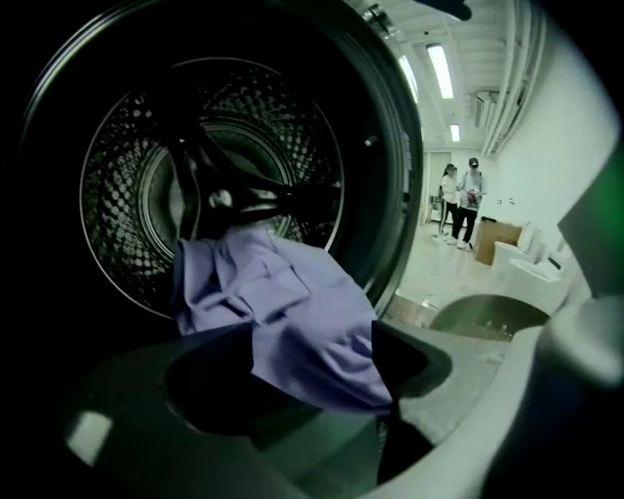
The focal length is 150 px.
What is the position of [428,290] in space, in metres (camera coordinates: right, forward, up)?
(1.010, 1.078, -0.335)

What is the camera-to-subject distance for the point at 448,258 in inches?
63.63

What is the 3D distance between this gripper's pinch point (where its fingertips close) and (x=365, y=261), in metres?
0.096

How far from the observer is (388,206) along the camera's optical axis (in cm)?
16.2

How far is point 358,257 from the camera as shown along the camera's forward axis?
18.7 centimetres

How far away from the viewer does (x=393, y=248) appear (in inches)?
7.35

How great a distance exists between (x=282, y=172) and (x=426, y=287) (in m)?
1.432

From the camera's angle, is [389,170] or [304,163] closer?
[389,170]

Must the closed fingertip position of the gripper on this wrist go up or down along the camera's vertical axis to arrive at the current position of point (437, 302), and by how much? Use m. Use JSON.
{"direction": "down", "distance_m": 0.341}

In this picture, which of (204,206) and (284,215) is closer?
(204,206)

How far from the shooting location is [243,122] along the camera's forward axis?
0.356m

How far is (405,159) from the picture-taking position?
0.154 meters

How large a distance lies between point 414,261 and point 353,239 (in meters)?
1.851

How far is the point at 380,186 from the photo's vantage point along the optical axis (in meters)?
0.163

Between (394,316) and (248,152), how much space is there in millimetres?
818

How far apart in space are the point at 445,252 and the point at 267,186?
2523 millimetres

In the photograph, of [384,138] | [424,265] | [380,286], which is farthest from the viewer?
[424,265]

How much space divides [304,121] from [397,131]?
26.6cm

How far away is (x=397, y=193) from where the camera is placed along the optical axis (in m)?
0.162

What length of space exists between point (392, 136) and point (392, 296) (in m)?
0.224

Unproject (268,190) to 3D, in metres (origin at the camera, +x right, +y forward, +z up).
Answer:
(-0.160, 0.493, 0.224)

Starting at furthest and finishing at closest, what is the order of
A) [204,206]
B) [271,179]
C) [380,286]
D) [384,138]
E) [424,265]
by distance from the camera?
1. [424,265]
2. [271,179]
3. [204,206]
4. [380,286]
5. [384,138]

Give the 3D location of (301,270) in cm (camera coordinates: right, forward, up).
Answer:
(-1.1, 13.9, -1.7)

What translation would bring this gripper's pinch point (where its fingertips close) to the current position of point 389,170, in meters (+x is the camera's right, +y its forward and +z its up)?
(0.080, 0.036, 0.149)

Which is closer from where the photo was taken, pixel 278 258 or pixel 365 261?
pixel 278 258

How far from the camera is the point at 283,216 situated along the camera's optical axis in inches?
22.15

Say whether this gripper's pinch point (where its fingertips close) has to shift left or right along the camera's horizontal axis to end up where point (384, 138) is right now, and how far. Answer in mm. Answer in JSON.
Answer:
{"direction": "right", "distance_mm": 72}
